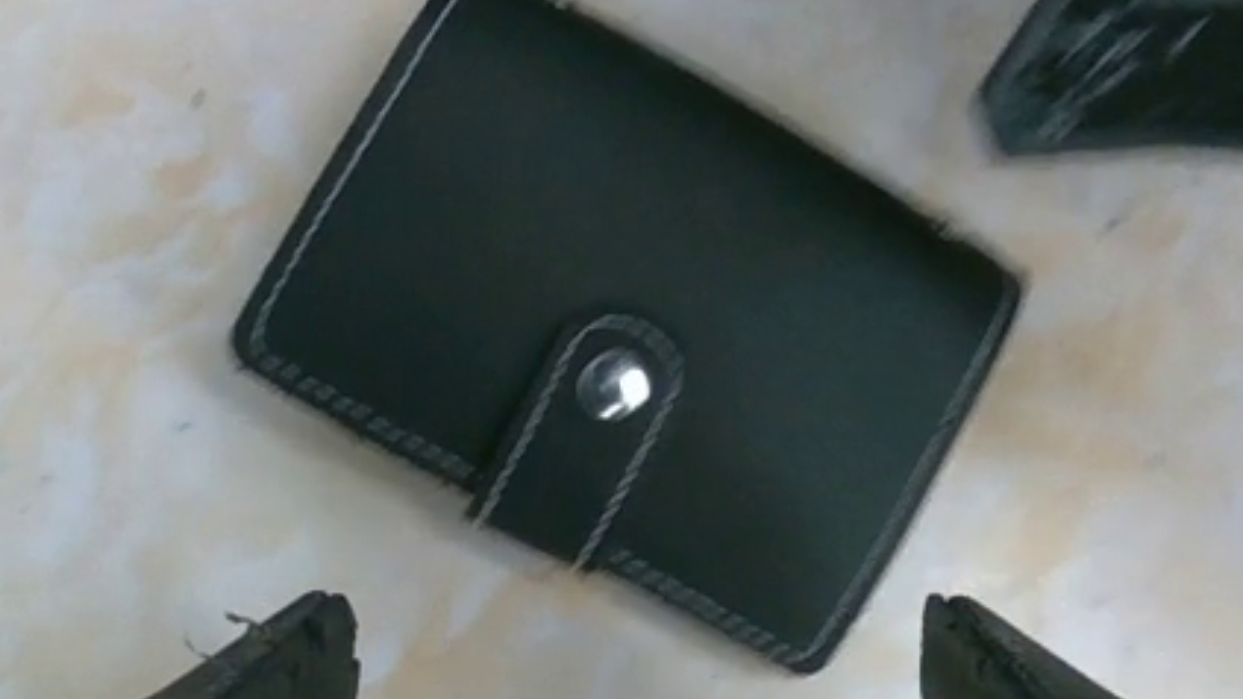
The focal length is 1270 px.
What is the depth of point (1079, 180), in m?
0.228
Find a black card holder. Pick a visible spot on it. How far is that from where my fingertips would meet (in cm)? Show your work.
Where the fingertips would meet: pixel (634, 632), depth ~ 14.9 cm
Black card holder: pixel (600, 298), depth ~ 19.2 cm
Ahead = object depth - fingertip depth = 19.2 - 14.9 = 4.3 cm
Right of the fingertips ~ -0.5 cm
Down from the fingertips ~ -4.5 cm
Straight-line distance = sqrt(ahead**2 + right**2 + down**2) = sqrt(4.3**2 + (-0.5)**2 + (-4.5)**2) = 6.2 cm
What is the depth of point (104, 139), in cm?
20.4
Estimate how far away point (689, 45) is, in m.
0.220
